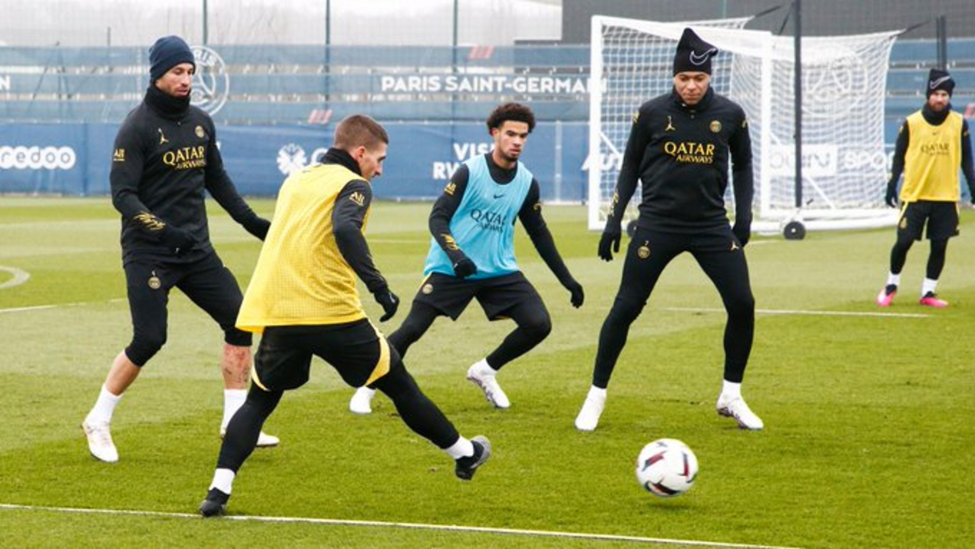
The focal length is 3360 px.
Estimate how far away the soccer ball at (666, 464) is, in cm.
1431.2
